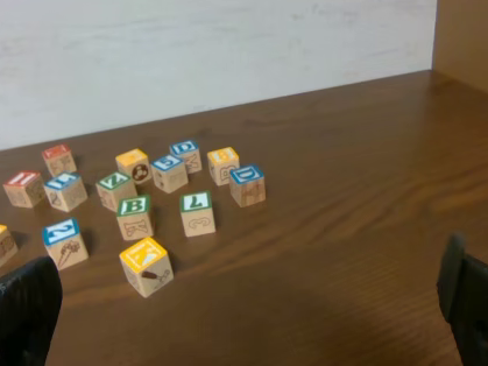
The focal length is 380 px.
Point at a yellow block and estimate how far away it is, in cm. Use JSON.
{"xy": [147, 251], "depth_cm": 31.0}
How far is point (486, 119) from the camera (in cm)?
53.4
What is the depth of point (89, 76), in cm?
55.6
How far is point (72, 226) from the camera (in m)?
0.346
